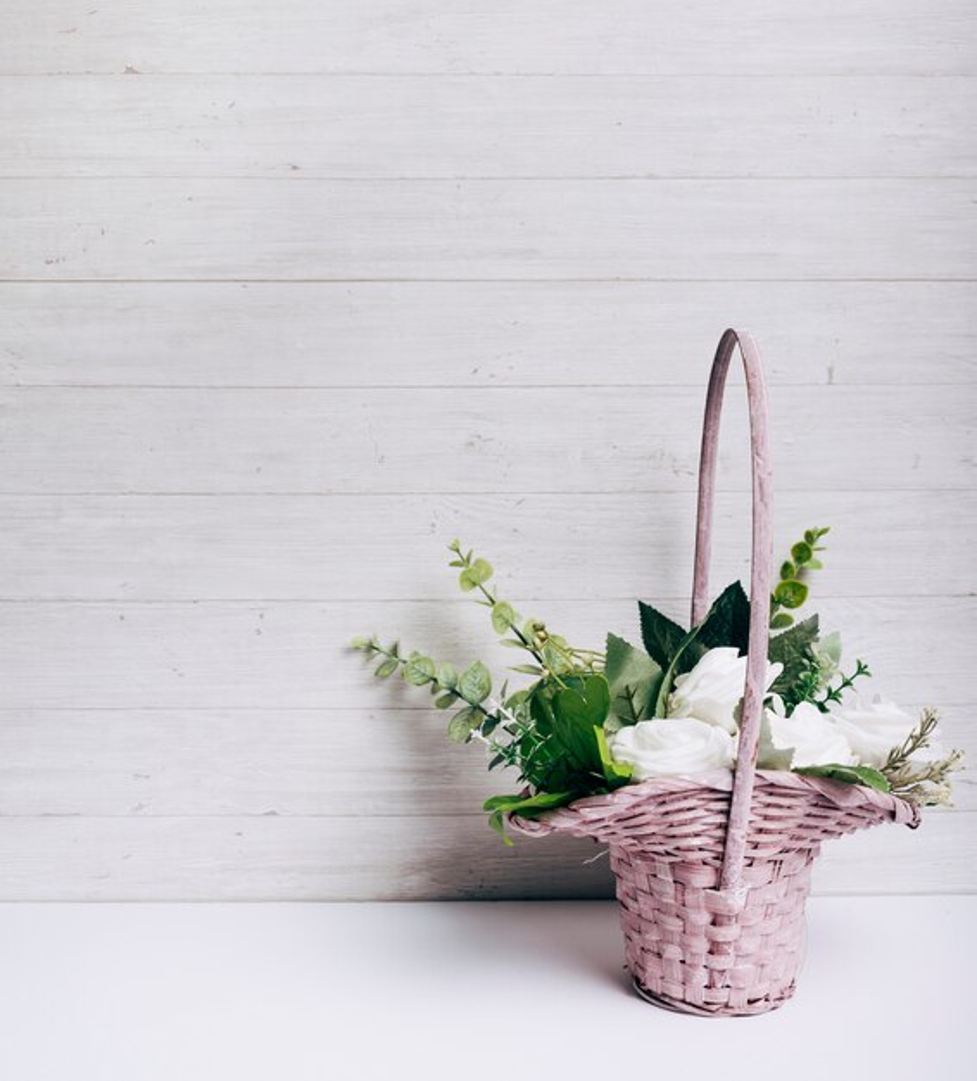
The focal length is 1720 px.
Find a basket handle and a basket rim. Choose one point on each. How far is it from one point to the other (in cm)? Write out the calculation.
Basket handle: at (755, 574), depth ≈ 91.9 cm
Basket rim: at (718, 784), depth ≈ 91.5 cm
Difference across the image ≈ 11.4 cm
Depth difference = 91.9 - 91.5 = 0.4 cm
Straight-line distance = sqrt(difference across the image^2 + depth difference^2) = sqrt(11.4^2 + 0.4^2) = 11.4 cm
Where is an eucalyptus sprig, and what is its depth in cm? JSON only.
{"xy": [518, 627], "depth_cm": 114.5}
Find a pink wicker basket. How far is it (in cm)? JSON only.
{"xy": [724, 822], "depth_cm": 92.0}
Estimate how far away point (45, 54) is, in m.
1.15
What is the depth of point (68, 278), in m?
1.15
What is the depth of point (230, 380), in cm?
115.1
